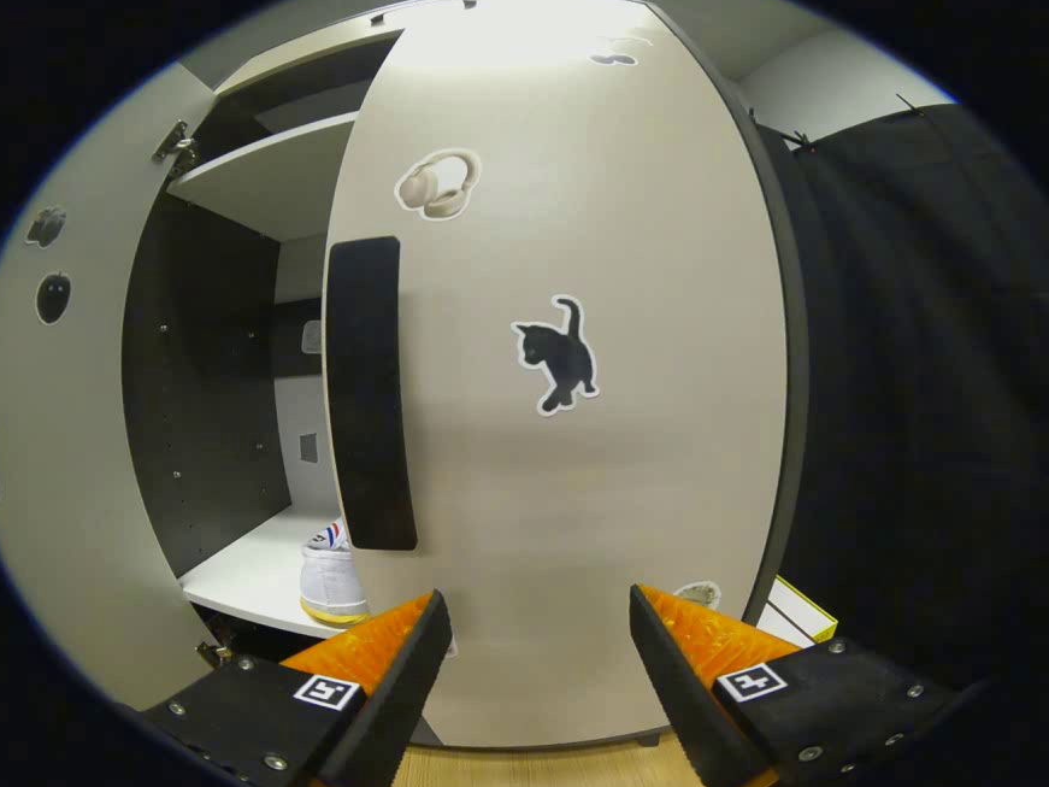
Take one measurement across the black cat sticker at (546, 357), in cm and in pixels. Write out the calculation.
Real span ≈ 3.7 cm
Edge pixels: (522, 363), (591, 347)
Span in pixels = sqrt((591 - 522)^2 + (363 - 347)^2) = 71 px
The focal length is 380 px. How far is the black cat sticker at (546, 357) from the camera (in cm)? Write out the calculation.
Depth = focal length * real span / span in pixels = 380 * 3.7 / 71 = 19.8 cm
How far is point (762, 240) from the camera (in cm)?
18.6
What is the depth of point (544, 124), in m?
0.170
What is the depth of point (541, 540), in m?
0.206
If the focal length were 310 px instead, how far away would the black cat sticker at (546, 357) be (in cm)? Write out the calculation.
Depth = focal length * real span / span in pixels = 310 * 3.7 / 71 = 16.2 cm
